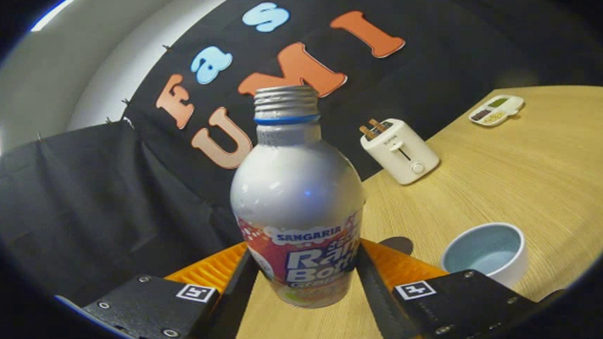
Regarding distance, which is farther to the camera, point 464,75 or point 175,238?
point 175,238

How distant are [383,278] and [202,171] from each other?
127.1 centimetres

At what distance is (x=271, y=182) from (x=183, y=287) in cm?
6.5

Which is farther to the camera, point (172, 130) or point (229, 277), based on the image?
point (172, 130)

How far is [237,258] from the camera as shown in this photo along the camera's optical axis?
11.6 cm

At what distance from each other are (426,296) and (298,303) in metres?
0.093

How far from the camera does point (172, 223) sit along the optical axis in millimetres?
1128

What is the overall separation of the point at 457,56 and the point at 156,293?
3.384 feet

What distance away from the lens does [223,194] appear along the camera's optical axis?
1244 millimetres

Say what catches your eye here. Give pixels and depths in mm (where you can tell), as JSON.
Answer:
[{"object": "pale blue cup", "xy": [488, 252]}, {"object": "silver bottle", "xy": [298, 202], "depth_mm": 90}, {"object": "white toaster", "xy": [400, 149], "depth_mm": 510}, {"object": "wooden table", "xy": [543, 181]}]

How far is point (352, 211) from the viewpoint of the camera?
0.332 ft

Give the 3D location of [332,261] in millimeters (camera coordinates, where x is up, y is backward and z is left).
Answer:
(-54, -107, -16)

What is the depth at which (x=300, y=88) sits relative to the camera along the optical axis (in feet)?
0.298

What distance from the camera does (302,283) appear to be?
0.113m

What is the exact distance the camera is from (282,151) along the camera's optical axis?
9.6cm

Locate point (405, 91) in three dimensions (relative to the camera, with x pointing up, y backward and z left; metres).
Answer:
(0.335, -0.758, -0.397)

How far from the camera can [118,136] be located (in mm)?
1143

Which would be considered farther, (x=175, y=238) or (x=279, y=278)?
(x=175, y=238)
